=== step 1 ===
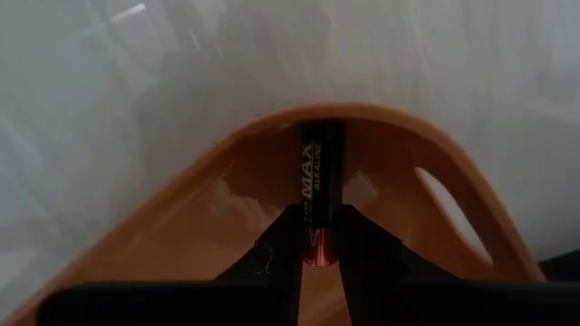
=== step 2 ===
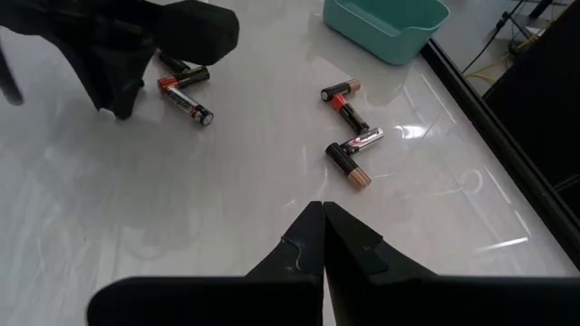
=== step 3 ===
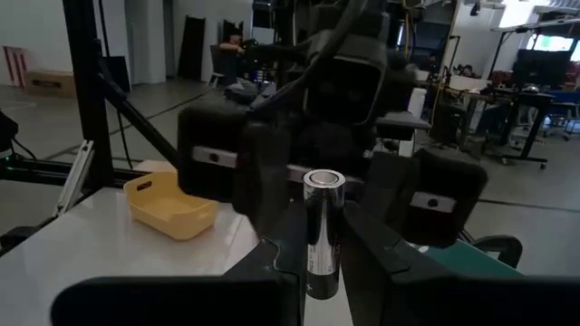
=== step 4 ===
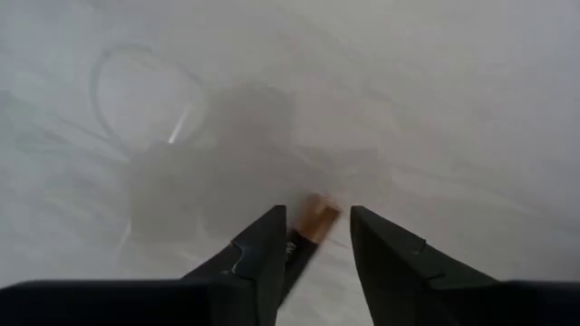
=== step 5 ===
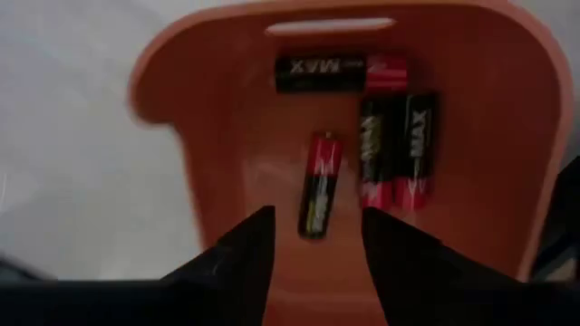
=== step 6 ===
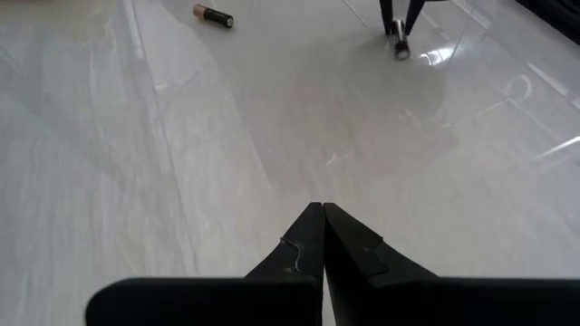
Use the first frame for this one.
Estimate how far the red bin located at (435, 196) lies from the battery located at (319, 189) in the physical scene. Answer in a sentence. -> The battery located at (319, 189) and the red bin located at (435, 196) sit about 5.1 centimetres from each other.
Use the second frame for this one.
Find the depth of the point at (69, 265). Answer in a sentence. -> The distance from the camera to the point at (69, 265) is 18.2 centimetres.
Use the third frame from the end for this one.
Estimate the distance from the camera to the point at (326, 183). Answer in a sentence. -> From where the picture was taken, the point at (326, 183) is about 12.4 centimetres away.
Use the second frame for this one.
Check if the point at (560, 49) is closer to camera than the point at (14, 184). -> no
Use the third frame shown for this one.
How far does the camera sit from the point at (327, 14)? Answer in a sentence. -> By my estimate, the point at (327, 14) is 20.7 centimetres from the camera.
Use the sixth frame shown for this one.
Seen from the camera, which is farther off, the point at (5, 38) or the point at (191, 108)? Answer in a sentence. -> Comparing how far the point at (5, 38) and the point at (191, 108) are from the camera, the farther is the point at (5, 38).
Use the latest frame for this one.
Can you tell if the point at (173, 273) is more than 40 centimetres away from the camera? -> no
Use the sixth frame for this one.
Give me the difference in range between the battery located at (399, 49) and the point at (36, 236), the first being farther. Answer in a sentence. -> Along the optical axis, the battery located at (399, 49) lies beyond the point at (36, 236) by 8.5 centimetres.
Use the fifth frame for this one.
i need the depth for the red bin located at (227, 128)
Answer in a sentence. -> Relative to the camera, the red bin located at (227, 128) sits at a depth of 12.3 centimetres.
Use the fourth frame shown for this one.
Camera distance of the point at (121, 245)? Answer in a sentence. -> The photo places the point at (121, 245) at a depth of 12.0 centimetres.
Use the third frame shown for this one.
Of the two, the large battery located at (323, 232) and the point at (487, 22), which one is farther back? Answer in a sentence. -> Between the large battery located at (323, 232) and the point at (487, 22), the one lying at greater depth is the point at (487, 22).
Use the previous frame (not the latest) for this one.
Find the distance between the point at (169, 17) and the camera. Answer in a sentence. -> Seen from the camera, the point at (169, 17) lies at a depth of 12.1 centimetres.
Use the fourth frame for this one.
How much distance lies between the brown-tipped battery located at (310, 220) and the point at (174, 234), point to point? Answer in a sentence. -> A straight line from the brown-tipped battery located at (310, 220) to the point at (174, 234) would be 5.6 centimetres long.
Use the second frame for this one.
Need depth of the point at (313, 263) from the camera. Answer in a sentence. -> The point at (313, 263) appears at a camera distance of 6.3 centimetres.
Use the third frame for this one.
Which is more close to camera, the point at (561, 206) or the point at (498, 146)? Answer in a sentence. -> Comparing the point at (561, 206) with the point at (498, 146), the nearer to the camera is the point at (561, 206).
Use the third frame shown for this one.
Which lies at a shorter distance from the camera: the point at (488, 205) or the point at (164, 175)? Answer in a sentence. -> Comparing the point at (488, 205) with the point at (164, 175), the nearer to the camera is the point at (164, 175).
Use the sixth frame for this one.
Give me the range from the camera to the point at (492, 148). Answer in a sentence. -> The z-distance from the camera to the point at (492, 148) is 24.2 centimetres.
